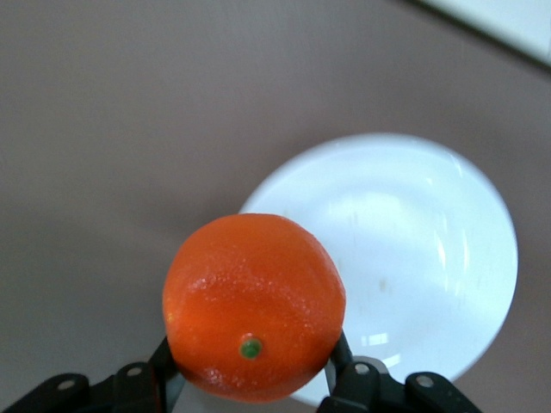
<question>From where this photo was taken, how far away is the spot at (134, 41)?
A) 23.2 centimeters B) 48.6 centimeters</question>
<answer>A</answer>
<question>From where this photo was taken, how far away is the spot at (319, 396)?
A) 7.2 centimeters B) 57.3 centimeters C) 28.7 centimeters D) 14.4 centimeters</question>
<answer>C</answer>
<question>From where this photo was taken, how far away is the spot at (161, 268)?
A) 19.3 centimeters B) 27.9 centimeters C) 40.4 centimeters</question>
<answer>B</answer>
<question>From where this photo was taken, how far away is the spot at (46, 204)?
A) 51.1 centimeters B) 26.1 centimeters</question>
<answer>B</answer>
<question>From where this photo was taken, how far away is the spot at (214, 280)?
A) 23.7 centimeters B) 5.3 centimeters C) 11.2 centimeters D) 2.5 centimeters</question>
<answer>C</answer>
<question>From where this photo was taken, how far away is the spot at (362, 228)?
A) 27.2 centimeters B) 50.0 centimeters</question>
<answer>A</answer>
